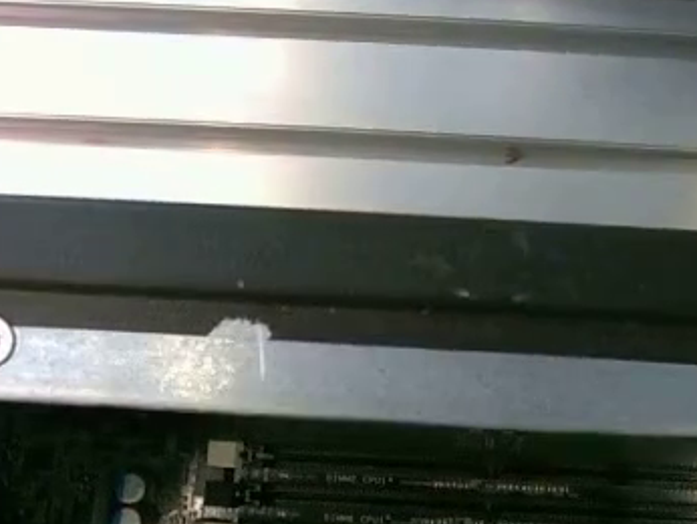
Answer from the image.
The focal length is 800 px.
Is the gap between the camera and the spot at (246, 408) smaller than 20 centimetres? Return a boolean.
true

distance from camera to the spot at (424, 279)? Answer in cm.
7.1 centimetres

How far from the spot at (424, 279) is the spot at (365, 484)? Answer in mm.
152 millimetres

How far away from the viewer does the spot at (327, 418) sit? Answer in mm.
70 millimetres

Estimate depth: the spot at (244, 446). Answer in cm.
20.2 centimetres

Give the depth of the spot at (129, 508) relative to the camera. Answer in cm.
21.3 centimetres

